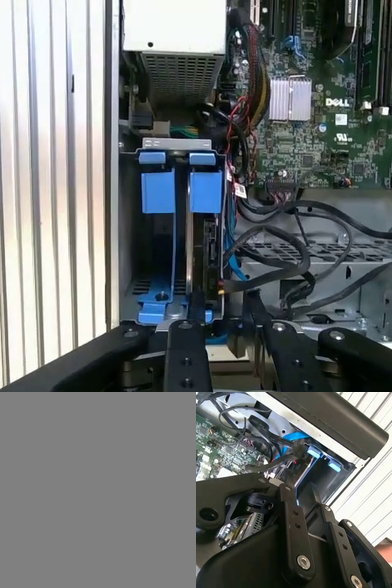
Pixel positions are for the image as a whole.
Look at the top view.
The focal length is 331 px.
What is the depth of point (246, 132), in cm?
30.1
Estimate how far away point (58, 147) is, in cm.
34.5
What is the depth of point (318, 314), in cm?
28.7
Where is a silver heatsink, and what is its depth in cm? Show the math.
Pixel: (291, 98)
Endpoints: (290, 77), (290, 120)
Span in the image = 120 - 77 = 43 px
Actual span ≈ 4.4 cm
Distance = focal length · actual span / span in the image = 331 · 4.4 / 43 = 33.9 cm
